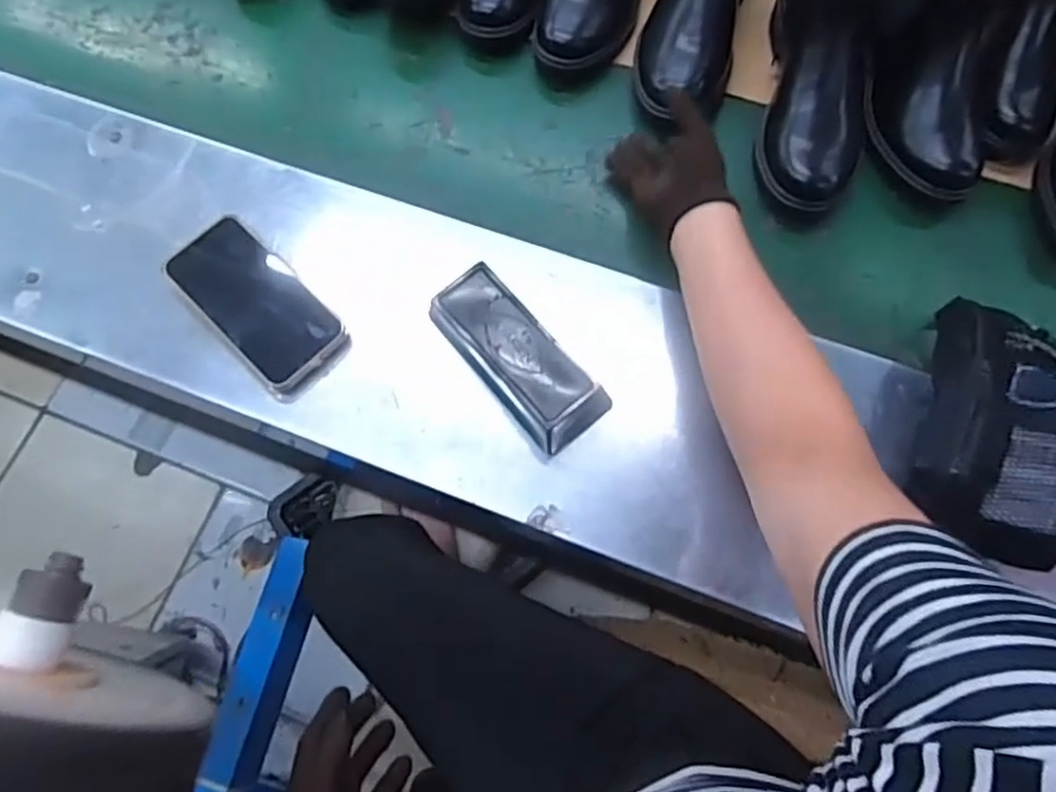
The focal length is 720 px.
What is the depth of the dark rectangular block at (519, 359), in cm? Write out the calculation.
Edge pixels: (454, 281), (583, 433)
Physical size across the view ≈ 15.9 cm
Size in the image = √((583 − 454)² + (433 − 281)²) = 199 px
Distance = focal length × physical size / size in the image = 720 × 15.9 / 199 = 57.5 cm
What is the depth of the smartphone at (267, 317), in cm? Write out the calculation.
Edge pixels: (193, 239), (320, 372)
Physical size across the view ≈ 15.4 cm
Size in the image = √((320 − 193)² + (372 − 239)²) = 184 px
Distance = focal length × physical size / size in the image = 720 × 15.4 / 184 = 60.3 cm
